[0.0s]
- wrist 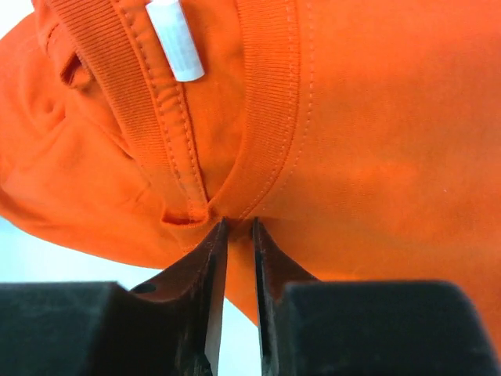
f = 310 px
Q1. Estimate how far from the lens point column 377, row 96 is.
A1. About 10.1 cm.

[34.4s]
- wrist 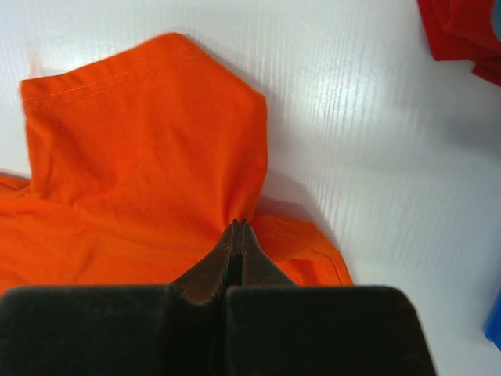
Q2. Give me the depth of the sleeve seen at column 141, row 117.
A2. Around 19.6 cm.

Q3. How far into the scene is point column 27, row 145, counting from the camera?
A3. It's about 20.3 cm away.

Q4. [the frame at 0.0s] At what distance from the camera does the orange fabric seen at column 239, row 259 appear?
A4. 16.2 cm, roughly.

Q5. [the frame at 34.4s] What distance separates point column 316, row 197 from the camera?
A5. About 21.3 cm.

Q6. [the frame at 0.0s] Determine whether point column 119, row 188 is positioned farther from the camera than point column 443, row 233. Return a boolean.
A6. True

